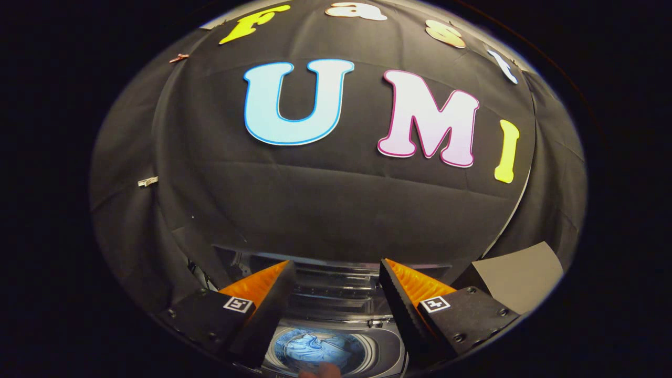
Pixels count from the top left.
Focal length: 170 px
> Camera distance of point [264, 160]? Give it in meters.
Approximately 0.449 m.
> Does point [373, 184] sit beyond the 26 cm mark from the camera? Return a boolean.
True
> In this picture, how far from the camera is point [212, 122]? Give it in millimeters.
386 mm, roughly.
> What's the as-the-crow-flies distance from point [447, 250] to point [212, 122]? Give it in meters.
Best guess: 1.059 m.
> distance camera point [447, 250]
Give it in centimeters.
Approximately 61.7 cm.
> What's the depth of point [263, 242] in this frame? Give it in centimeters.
I'd estimate 57.9 cm.
